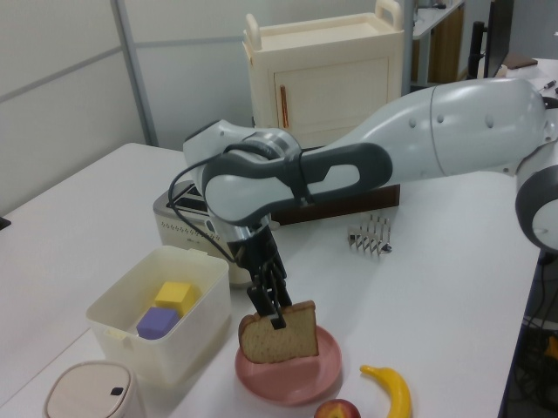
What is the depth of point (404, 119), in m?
0.617
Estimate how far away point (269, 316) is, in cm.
87.6
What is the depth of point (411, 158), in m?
0.619
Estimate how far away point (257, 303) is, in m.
0.843
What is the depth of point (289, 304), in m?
0.950
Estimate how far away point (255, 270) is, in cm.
85.2
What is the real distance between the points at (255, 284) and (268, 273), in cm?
3.8
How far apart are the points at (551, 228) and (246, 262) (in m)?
0.455
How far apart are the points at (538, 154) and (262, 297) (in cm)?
44.5
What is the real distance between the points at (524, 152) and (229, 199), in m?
0.350
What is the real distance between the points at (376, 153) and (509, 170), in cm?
15.9
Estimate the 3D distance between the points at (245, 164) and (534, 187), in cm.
33.5
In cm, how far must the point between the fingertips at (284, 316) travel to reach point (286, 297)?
3.6
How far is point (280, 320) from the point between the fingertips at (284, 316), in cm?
4.2
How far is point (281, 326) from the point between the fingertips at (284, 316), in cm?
4.5
